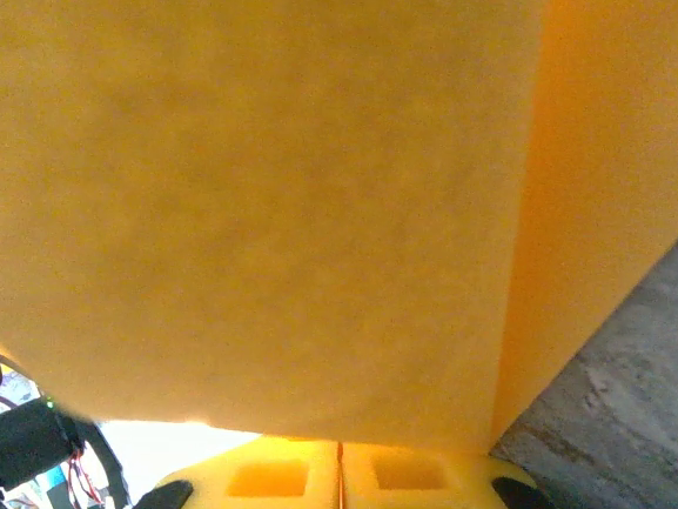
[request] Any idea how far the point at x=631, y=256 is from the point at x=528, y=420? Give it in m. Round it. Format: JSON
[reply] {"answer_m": 0.03}
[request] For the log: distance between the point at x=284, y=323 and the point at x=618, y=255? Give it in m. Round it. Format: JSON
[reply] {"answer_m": 0.04}
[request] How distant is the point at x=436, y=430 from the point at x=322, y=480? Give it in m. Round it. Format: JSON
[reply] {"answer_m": 0.02}
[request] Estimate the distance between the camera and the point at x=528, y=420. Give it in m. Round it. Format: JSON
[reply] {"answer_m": 0.06}
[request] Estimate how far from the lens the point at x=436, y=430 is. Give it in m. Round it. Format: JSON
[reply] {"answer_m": 0.07}
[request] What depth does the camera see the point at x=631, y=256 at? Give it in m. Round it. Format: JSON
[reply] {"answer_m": 0.05}
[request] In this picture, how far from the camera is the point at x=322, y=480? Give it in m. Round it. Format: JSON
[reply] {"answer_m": 0.06}
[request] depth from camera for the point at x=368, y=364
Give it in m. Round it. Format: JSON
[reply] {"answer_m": 0.06}
